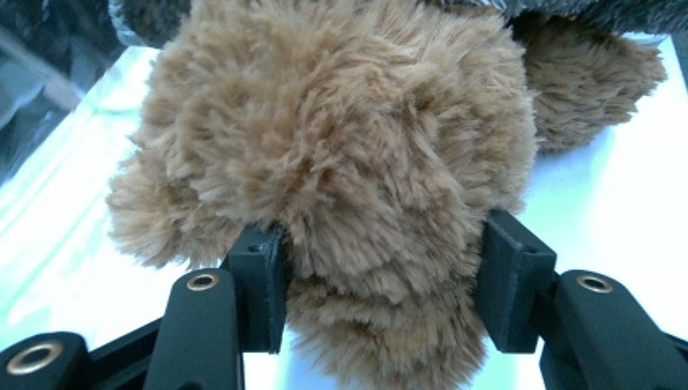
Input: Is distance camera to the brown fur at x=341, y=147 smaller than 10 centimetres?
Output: Yes
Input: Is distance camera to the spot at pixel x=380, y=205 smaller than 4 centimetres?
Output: No
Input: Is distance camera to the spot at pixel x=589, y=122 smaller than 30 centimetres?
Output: Yes
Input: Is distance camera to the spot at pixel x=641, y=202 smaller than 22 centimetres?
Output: Yes
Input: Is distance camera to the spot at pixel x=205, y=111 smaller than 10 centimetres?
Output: Yes
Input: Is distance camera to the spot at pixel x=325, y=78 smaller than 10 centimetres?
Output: Yes
